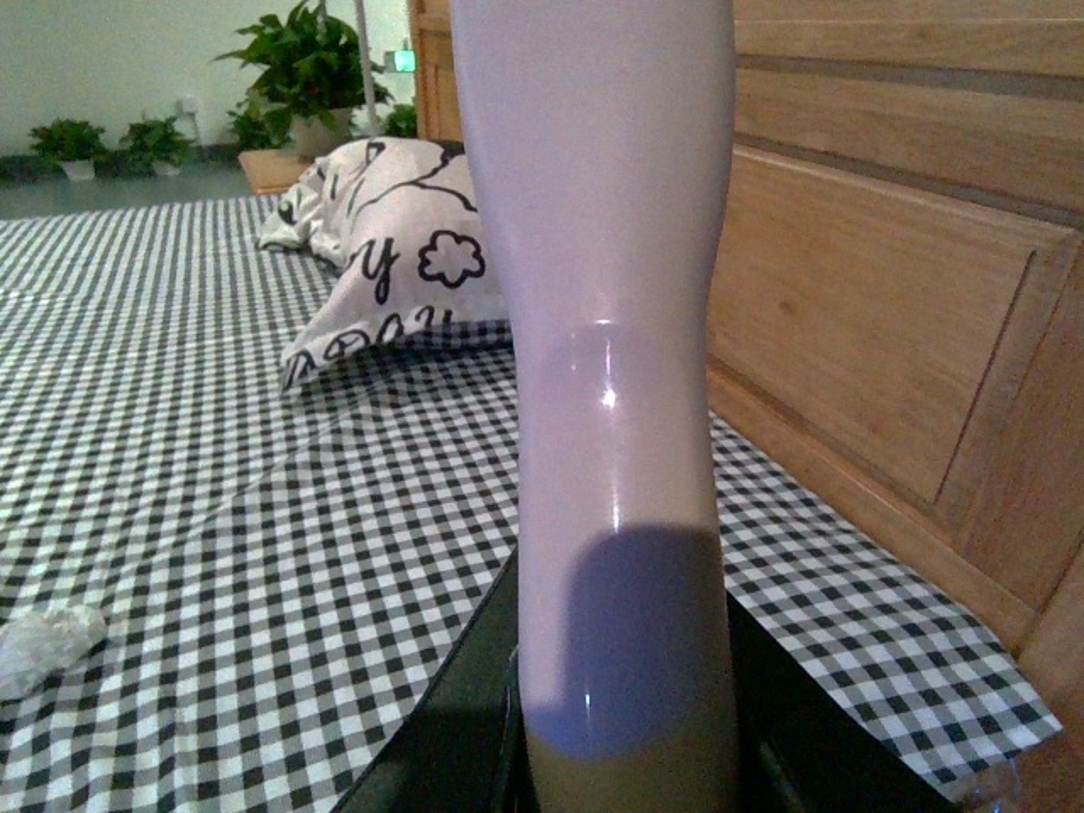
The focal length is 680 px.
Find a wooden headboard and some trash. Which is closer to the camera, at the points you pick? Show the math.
Wooden headboard: pixel (898, 317), depth ≈ 49.1 cm
Trash: pixel (43, 644), depth ≈ 38.5 cm
Comparison: 38.5 < 49.1
Closer: trash
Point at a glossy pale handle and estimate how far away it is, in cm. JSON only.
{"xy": [597, 102], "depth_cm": 8.7}
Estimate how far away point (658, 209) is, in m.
0.085
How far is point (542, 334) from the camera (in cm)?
8.3
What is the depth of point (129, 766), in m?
0.347
